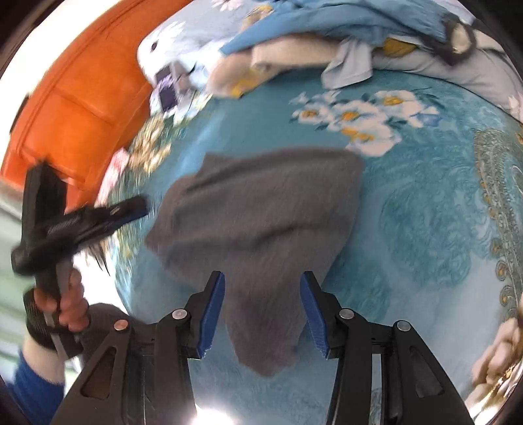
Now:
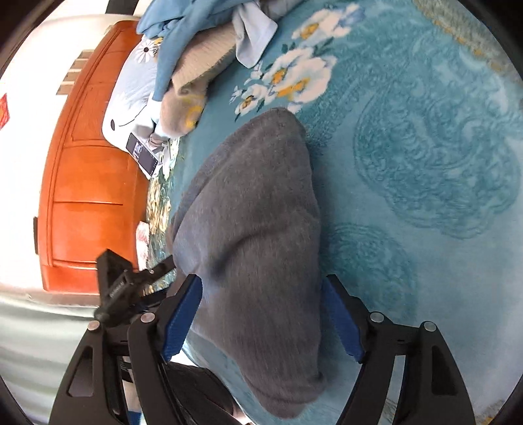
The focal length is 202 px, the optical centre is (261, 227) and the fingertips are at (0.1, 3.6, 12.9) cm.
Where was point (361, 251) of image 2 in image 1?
[360, 271]
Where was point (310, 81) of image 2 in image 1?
[373, 140]
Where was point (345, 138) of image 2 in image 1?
[381, 197]
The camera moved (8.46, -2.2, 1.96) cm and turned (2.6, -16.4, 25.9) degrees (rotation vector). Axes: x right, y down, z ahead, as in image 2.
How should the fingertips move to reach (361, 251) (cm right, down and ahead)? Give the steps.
Match in image 1: (360, 271)
Lens distortion: too large to triangulate
Depth by eye ≈ 11.7 cm
Right of the camera ≈ 6.4 cm
Down from the camera ≈ 1.5 cm
Offset = (right, down, depth) - fingertips = (6.4, 1.5, 11.7) - (0.1, 3.6, 12.9) = (6.3, -2.1, -1.2) cm
Between the fingers? no
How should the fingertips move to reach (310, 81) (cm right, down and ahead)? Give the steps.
Match in image 1: (373, 140)
Lens distortion: too large to triangulate
Depth by eye ≈ 15.1 cm
Right of the camera ≈ 4.6 cm
Down from the camera ≈ -13.8 cm
Offset = (right, down, depth) - fingertips = (4.6, -13.8, 15.1) - (0.1, 3.6, 12.9) = (4.5, -17.4, 2.2) cm
Between the fingers? no
